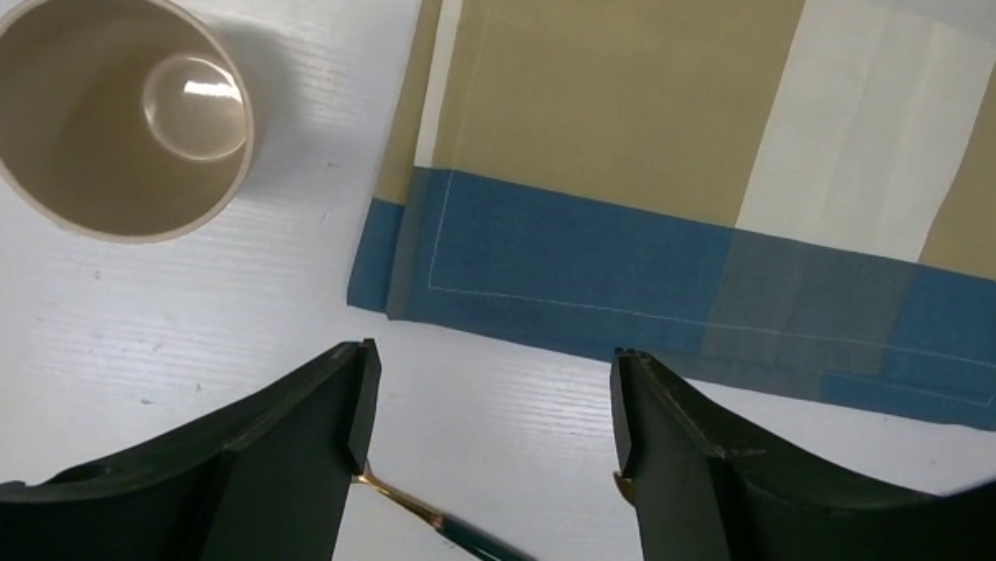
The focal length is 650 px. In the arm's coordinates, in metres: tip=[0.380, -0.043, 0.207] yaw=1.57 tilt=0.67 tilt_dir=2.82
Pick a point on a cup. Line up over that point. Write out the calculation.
Cup: pixel (124, 135)
Spot straight below the gripper: (415, 229)
Gap right in the image ≈ -0.125 m
Gap up in the image ≈ 0.048 m
Image right, in the arm's axes = (cos(yaw), sin(yaw)) = (cos(1.57), sin(1.57)) = (0.001, 1.000)
Image up, in the arm's axes = (-sin(yaw), cos(yaw)) = (-1.000, 0.001)
Move = gap right × image right + gap up × image up = -0.125 × (0.001, 1.000) + 0.048 × (-1.000, 0.001) = (-0.048, -0.125) m
New position = tip + move = (0.380, -0.043) + (-0.048, -0.125) = (0.332, -0.168) m
Distance to move = √((-0.048)² + (-0.125)²) = 0.134 m
Lined up to begin with (within 0.02 m)? 0.134 ≥ 0.02, so no
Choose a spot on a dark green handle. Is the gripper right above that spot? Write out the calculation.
Dark green handle: pixel (500, 555)
Spot straight below the gripper: (415, 229)
Gap right in the image ≈ 0.045 m
Gap up in the image ≈ -0.204 m
Image right, in the arm's axes = (cos(yaw), sin(yaw)) = (cos(1.57), sin(1.57)) = (0.001, 1.000)
Image up, in the arm's axes = (-sin(yaw), cos(yaw)) = (-1.000, 0.001)
Move = gap right × image right + gap up × image up = 0.045 × (0.001, 1.000) + (-0.204) × (-1.000, 0.001) = (0.204, 0.045) m
New position = tip + move = (0.380, -0.043) + (0.204, 0.045) = (0.584, 0.002) m
Distance to move = √(0.204² + 0.045²) = 0.209 m
Lined up (within 0.02 m)? 0.209 ≥ 0.02, so no
